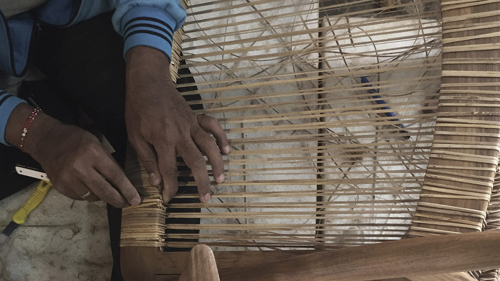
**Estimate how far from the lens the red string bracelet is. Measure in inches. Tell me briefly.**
Approximately 22.5 inches.

